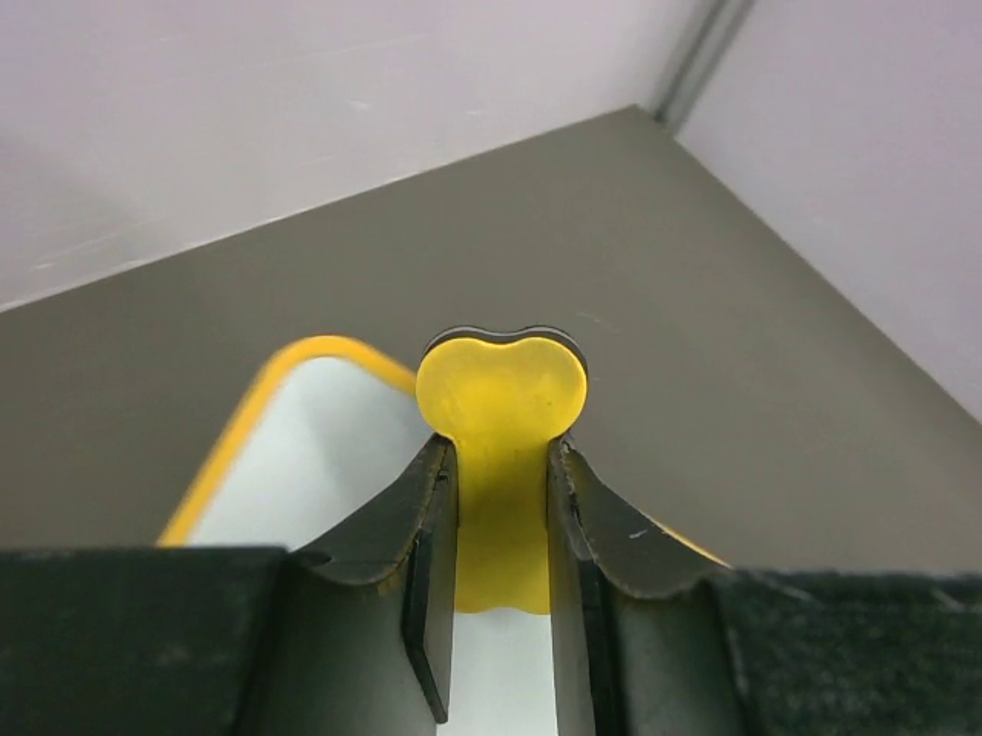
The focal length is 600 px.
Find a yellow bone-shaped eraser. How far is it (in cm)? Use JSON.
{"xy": [502, 394], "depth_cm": 12.7}
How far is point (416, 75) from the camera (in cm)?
35.7
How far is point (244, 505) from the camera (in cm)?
16.6
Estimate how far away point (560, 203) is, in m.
0.45
